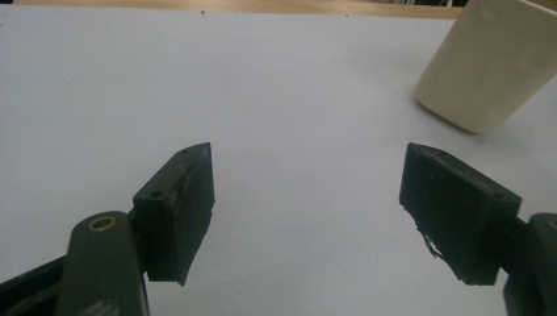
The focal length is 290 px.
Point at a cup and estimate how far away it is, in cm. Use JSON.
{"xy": [490, 62], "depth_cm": 22.3}
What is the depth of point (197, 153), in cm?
9.1
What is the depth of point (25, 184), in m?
0.16
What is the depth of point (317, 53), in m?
0.32
